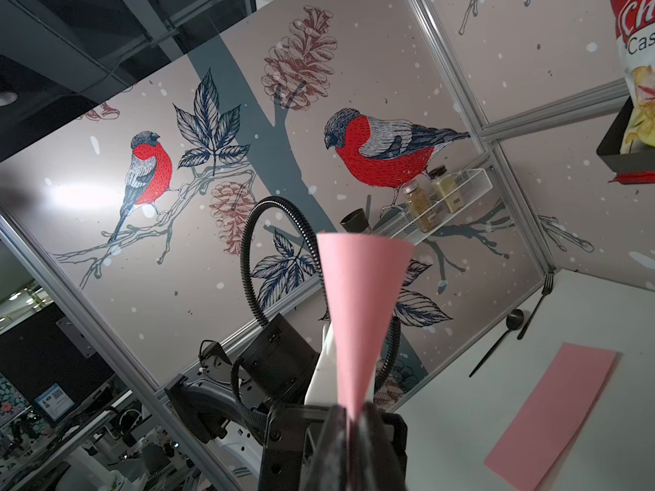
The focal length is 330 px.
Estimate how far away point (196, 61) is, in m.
0.728
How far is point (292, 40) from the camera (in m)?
0.771
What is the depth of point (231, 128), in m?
0.762
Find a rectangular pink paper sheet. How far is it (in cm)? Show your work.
Location: (538, 434)
Edge pixels: (506, 481), (596, 348)
Size in the image = √((596 − 506)² + (481 − 348)²) = 161 px
Actual size ≈ 29.9 cm
Distance = focal length × actual size ÷ size in the image = 330 × 29.9 ÷ 161 = 61.3 cm
